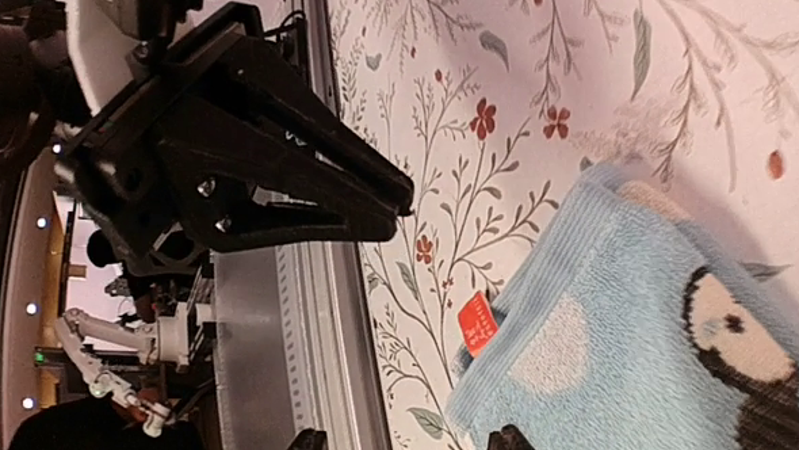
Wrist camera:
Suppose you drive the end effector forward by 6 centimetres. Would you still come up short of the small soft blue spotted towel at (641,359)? no
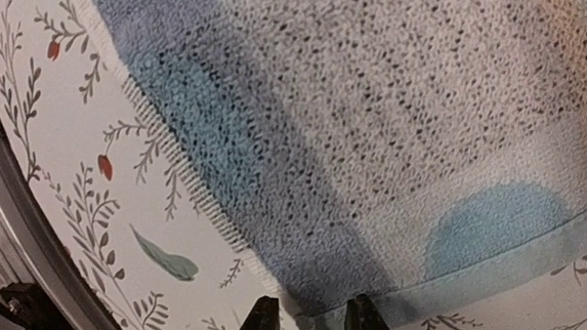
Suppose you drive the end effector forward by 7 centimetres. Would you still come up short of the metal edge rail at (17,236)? no
